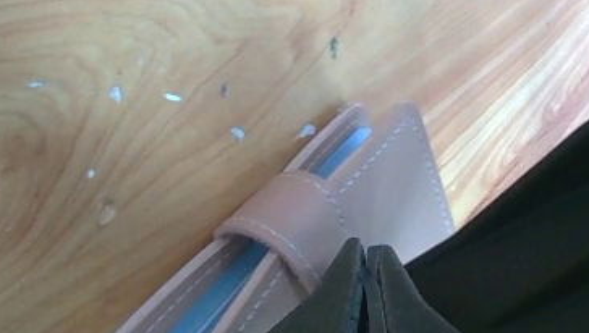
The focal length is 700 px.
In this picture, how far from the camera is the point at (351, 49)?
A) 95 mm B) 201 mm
B) 201 mm
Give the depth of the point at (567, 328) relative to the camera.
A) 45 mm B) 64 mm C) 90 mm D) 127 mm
D) 127 mm
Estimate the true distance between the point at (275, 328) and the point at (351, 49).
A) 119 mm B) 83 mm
A) 119 mm
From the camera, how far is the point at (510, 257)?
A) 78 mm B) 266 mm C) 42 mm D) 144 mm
D) 144 mm
